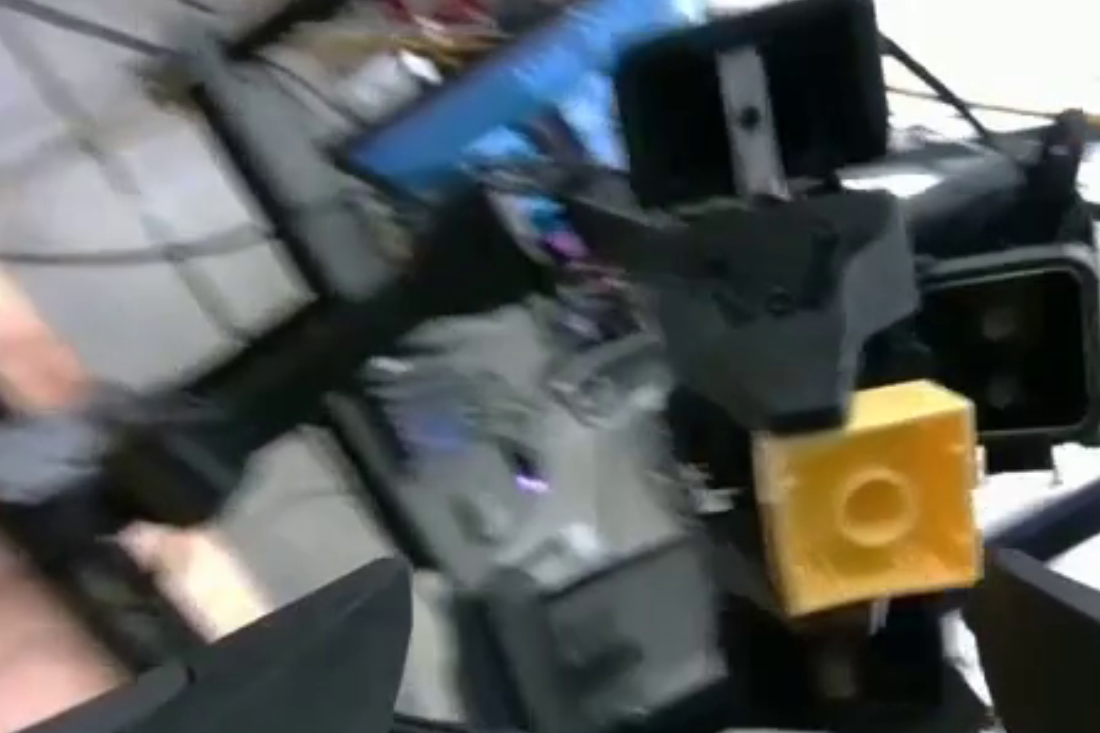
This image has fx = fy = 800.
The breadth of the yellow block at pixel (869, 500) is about 3.3cm.
